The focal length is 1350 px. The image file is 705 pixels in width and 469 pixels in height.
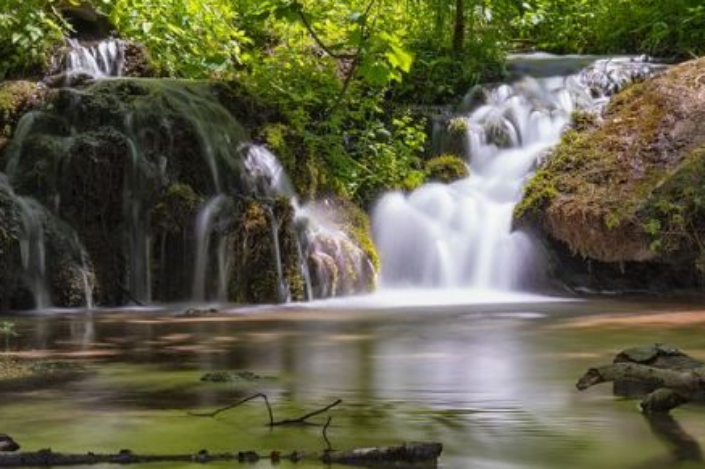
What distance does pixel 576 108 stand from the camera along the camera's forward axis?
14.1 metres

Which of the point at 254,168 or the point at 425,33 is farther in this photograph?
the point at 425,33

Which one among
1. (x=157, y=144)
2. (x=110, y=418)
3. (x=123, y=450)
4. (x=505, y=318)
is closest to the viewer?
(x=123, y=450)

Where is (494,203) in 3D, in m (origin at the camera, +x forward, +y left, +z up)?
(12.98, -1.36, 0.29)

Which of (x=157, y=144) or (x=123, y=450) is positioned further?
(x=157, y=144)

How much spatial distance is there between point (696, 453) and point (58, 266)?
24.4ft

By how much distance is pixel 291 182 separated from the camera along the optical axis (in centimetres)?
1267

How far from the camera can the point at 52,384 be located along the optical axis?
6.21 m

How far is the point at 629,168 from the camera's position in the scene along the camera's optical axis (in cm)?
1243

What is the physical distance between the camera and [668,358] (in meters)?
5.50

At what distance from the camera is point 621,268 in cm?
1209

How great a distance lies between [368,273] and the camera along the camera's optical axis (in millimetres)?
12267

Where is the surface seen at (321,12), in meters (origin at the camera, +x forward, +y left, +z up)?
(15.12, 0.34, 2.48)

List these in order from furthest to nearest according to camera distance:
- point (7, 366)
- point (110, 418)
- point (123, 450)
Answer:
point (7, 366) → point (110, 418) → point (123, 450)

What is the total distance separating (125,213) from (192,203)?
59 centimetres

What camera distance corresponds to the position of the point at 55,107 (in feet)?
39.4

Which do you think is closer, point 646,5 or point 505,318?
point 505,318

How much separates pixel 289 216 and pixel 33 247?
2.19 metres

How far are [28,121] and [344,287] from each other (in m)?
3.10

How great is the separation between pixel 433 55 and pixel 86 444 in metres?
11.0

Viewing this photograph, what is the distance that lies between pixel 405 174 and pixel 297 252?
2.05 m

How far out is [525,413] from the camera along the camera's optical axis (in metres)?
5.48

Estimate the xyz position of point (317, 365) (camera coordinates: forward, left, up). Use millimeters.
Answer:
(7094, 185, -684)
